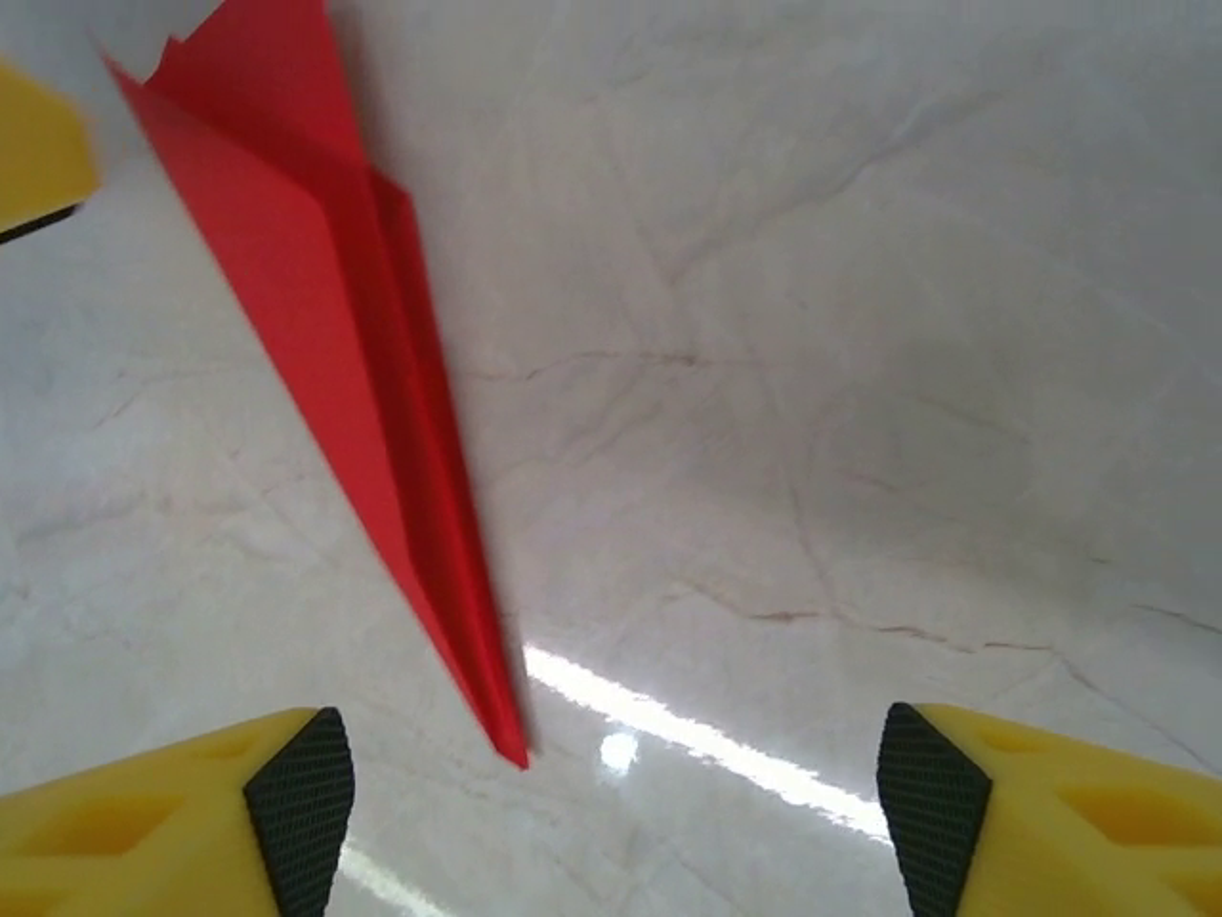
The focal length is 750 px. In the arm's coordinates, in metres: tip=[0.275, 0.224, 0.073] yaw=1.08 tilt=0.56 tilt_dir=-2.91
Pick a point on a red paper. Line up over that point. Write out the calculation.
Red paper: pixel (243, 109)
Going straight down, the gripper lands at: (733, 619)
Offset right in the image ≈ -0.120 m
Offset up in the image ≈ 0.119 m
Image right, in the arm's axes = (cos(yaw), sin(yaw)) = (cos(1.08), sin(1.08)) = (0.471, 0.882)
Image up, in the arm's axes = (-sin(yaw), cos(yaw)) = (-0.882, 0.471)
Move = offset right × image right + offset up × image up = -0.120 × (0.471, 0.882) + 0.119 × (-0.882, 0.471) = (-0.161, -0.050) m
Target = tip + move = (0.275, 0.224) + (-0.161, -0.050) = (0.114, 0.174) m
Distance to move = √((-0.161)² + (-0.050)²) = 0.169 m
Lined up already (within 0.02 m)? 0.169 ≥ 0.02, so no
